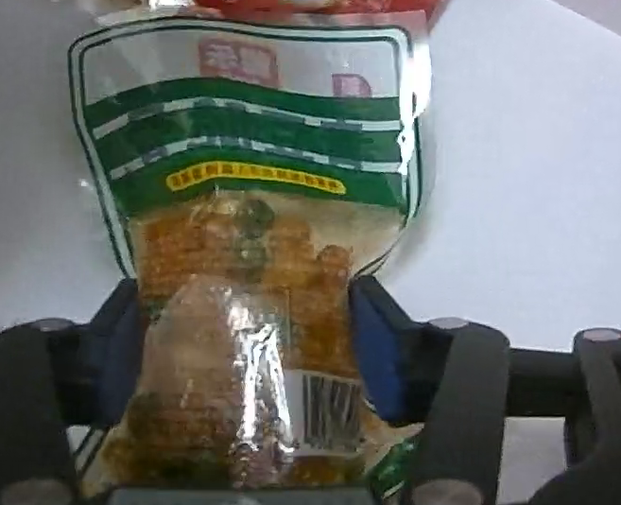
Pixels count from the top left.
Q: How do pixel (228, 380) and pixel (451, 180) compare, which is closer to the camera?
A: Pixel (228, 380).
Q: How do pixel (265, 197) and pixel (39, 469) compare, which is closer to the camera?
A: Pixel (39, 469).
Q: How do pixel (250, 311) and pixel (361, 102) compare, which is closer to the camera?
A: Pixel (250, 311).
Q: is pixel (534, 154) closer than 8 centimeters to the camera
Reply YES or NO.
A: NO.
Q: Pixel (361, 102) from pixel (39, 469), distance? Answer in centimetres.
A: 13.6 centimeters.
